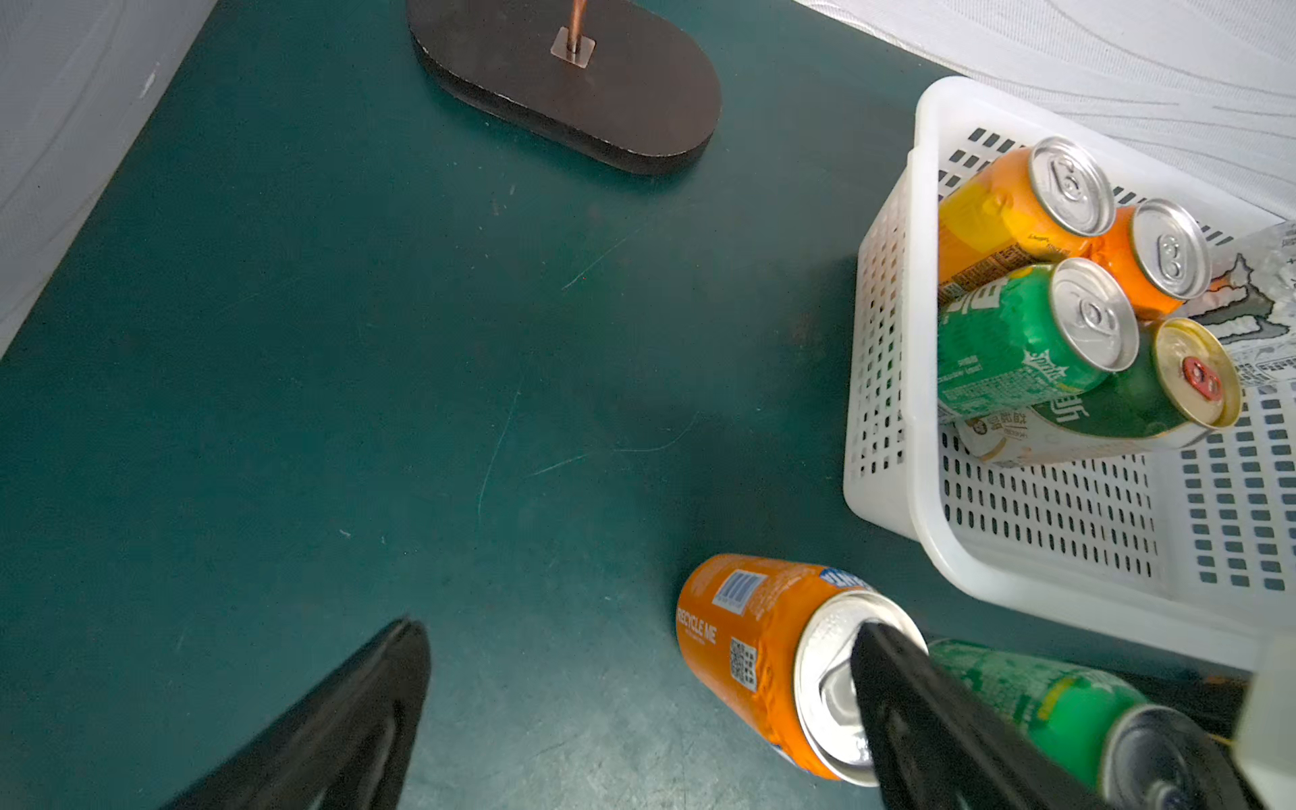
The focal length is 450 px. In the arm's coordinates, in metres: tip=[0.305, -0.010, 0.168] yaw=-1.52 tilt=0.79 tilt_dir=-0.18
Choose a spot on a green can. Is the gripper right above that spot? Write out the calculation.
Green can: at (1041, 333)
Spot straight below the gripper: (575, 582)
Error right in the picture ≈ 0.201 m
Error up in the picture ≈ 0.106 m
Picture right, in the arm's axes = (cos(yaw), sin(yaw)) = (cos(-1.52), sin(-1.52)) = (0.051, -0.999)
Picture up, in the arm's axes = (-sin(yaw), cos(yaw)) = (0.999, 0.051)
Move = error right × picture right + error up × picture up = 0.201 × (0.051, -0.999) + 0.106 × (0.999, 0.051) = (0.116, -0.195) m
New position = tip + move = (0.305, -0.010) + (0.116, -0.195) = (0.421, -0.205) m
Distance to move = √(0.116² + (-0.195)²) = 0.227 m
Lined up (within 0.02 m)? 0.227 ≥ 0.02, so no
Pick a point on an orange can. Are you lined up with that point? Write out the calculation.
Orange can: at (767, 617)
Spot straight below the gripper: (575, 582)
Error right in the picture ≈ 0.060 m
Error up in the picture ≈ -0.005 m
Picture right, in the arm's axes = (cos(yaw), sin(yaw)) = (cos(-1.52), sin(-1.52)) = (0.051, -0.999)
Picture up, in the arm's axes = (-sin(yaw), cos(yaw)) = (0.999, 0.051)
Move = error right × picture right + error up × picture up = 0.060 × (0.051, -0.999) + (-0.005) × (0.999, 0.051) = (-0.002, -0.060) m
New position = tip + move = (0.305, -0.010) + (-0.002, -0.060) = (0.303, -0.070) m
Distance to move = √((-0.002)² + (-0.060)²) = 0.060 m
Lined up (within 0.02 m)? 0.060 ≥ 0.02, so no
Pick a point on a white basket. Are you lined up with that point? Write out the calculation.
White basket: at (1141, 549)
Spot straight below the gripper: (575, 582)
Error right in the picture ≈ 0.403 m
Error up in the picture ≈ 0.013 m
Picture right, in the arm's axes = (cos(yaw), sin(yaw)) = (cos(-1.52), sin(-1.52)) = (0.051, -0.999)
Picture up, in the arm's axes = (-sin(yaw), cos(yaw)) = (0.999, 0.051)
Move = error right × picture right + error up × picture up = 0.403 × (0.051, -0.999) + 0.013 × (0.999, 0.051) = (0.034, -0.402) m
New position = tip + move = (0.305, -0.010) + (0.034, -0.402) = (0.339, -0.412) m
Distance to move = √(0.034² + (-0.402)²) = 0.403 m
Lined up (within 0.02 m)? 0.403 ≥ 0.02, so no
